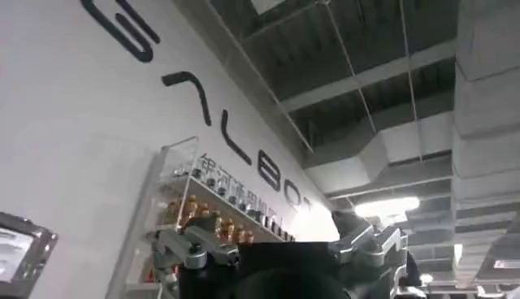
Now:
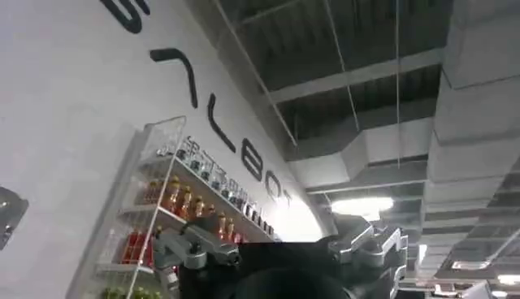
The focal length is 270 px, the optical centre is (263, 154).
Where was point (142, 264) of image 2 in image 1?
hidden
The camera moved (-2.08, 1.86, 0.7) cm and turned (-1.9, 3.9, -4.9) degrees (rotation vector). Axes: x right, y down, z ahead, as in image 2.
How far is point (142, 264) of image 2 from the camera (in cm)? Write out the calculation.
Same point in image 1: hidden, so can't triangulate
Estimated depth ≈ 115.1 cm
